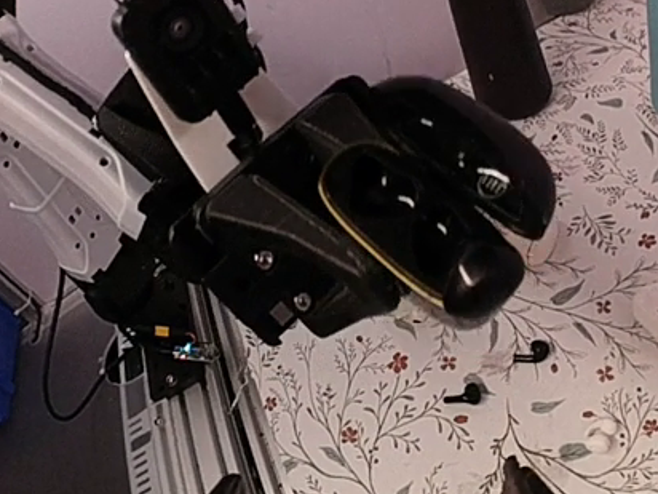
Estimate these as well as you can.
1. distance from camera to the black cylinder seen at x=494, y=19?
Around 20.5 inches
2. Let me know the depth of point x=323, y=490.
Around 16.5 inches
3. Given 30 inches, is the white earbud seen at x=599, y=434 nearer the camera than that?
Yes
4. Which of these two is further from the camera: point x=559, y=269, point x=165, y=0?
Point x=559, y=269
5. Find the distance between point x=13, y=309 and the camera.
Around 30.3 inches
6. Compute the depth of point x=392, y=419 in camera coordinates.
Around 17.2 inches
